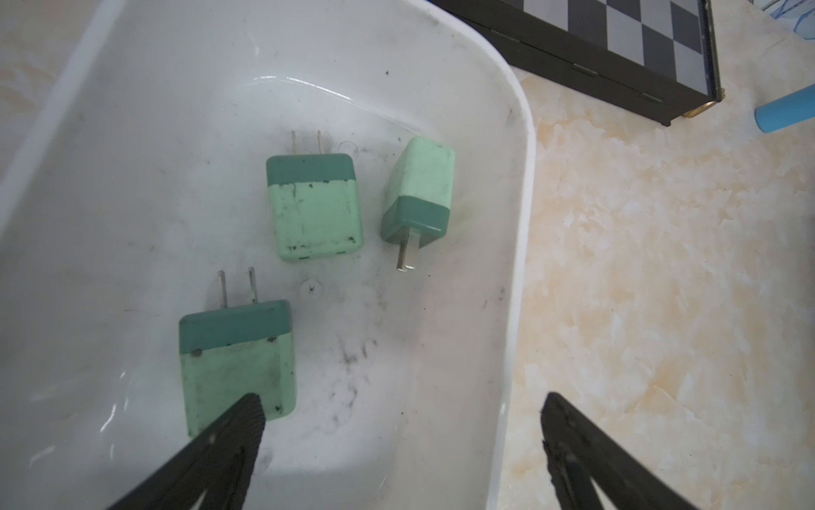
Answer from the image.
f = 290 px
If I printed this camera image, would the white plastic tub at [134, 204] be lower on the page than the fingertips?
no
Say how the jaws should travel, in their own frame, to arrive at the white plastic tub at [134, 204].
4.3in left, then 2.0in up, then 1.9in forward
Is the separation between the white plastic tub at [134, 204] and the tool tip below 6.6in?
yes
